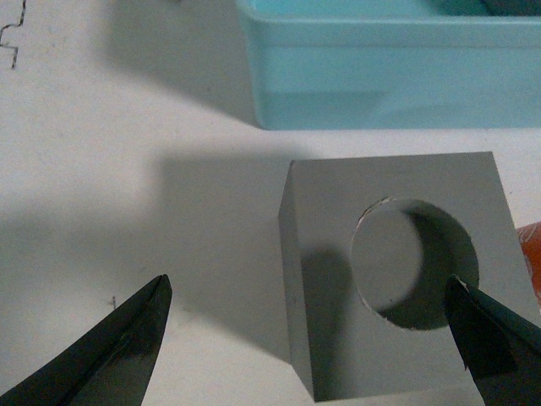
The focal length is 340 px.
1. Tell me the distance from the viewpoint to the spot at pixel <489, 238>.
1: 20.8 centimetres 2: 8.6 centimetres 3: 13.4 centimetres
3: 13.4 centimetres
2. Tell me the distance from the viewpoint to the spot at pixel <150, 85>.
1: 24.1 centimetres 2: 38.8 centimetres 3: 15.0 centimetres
1: 24.1 centimetres
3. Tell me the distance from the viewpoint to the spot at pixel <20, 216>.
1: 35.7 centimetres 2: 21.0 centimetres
2: 21.0 centimetres
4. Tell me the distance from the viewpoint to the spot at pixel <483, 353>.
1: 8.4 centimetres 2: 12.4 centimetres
1: 8.4 centimetres
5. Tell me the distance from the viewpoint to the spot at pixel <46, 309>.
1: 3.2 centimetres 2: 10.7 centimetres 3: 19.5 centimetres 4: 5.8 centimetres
3: 19.5 centimetres
